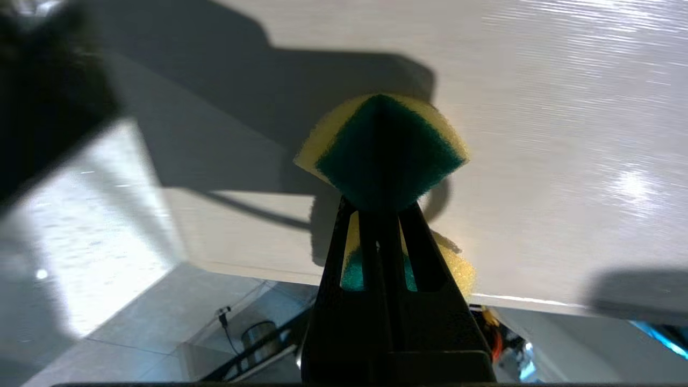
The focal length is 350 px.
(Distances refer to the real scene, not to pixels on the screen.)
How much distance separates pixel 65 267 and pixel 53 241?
0.022 meters

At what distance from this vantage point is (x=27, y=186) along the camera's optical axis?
7.10 inches

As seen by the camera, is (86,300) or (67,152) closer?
(67,152)

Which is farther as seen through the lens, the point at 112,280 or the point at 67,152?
the point at 112,280

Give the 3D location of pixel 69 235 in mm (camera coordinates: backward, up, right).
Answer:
(-205, -22, -163)

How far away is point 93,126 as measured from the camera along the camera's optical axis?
183mm

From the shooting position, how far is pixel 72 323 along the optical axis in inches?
9.56

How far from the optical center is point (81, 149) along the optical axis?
18.2 cm

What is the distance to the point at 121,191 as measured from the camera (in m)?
0.205

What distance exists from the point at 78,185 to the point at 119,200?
0.022 m

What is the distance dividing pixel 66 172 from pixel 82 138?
0.021 meters

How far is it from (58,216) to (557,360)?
374 millimetres

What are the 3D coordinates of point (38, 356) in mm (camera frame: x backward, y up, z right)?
(-247, -113, -218)

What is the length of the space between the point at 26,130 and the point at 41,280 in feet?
0.302

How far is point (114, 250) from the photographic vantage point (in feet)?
0.737

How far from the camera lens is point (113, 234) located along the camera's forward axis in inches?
8.57

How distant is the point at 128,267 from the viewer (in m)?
0.237

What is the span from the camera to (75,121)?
0.186m

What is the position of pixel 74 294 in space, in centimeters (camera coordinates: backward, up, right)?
(-23.0, -6.4, -17.9)

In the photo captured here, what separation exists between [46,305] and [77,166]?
0.107 m
